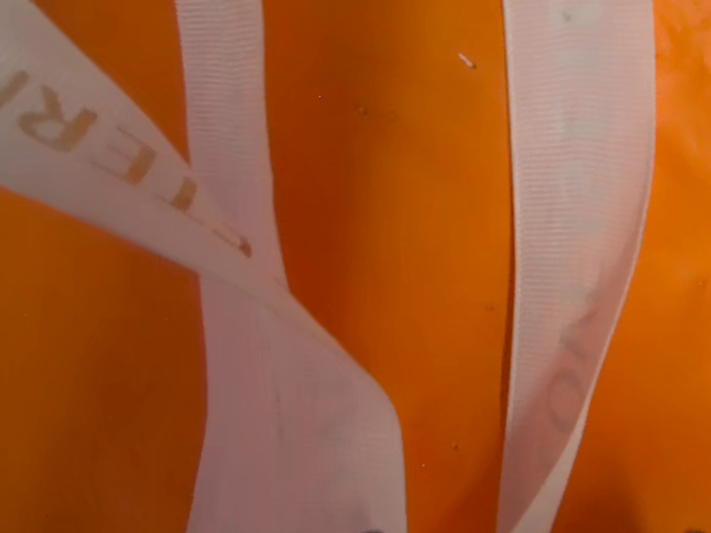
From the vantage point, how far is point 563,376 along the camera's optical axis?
116 millimetres

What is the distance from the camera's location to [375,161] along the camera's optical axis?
0.13m

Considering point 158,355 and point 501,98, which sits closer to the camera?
point 501,98

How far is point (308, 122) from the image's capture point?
130mm

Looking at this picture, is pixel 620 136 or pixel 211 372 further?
pixel 211 372

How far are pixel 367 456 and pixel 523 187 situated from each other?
5.1 centimetres

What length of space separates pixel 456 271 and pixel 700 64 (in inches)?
2.12

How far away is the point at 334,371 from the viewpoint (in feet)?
0.42

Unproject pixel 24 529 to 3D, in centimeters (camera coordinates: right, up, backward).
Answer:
(-5.9, -4.5, -15.8)

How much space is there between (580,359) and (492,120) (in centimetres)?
4.2

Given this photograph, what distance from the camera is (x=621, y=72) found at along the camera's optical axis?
105 mm

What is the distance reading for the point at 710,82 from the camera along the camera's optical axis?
4.05 inches

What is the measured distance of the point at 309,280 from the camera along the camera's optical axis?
0.13m

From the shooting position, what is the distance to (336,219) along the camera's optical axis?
0.423 feet

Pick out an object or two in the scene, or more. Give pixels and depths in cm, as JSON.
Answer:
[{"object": "pale ribbon", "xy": [572, 41], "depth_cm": 10.8}]

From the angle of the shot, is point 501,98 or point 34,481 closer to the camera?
point 501,98

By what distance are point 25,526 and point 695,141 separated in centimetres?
14.3

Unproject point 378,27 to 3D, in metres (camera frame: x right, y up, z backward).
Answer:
(0.004, 0.041, -0.125)
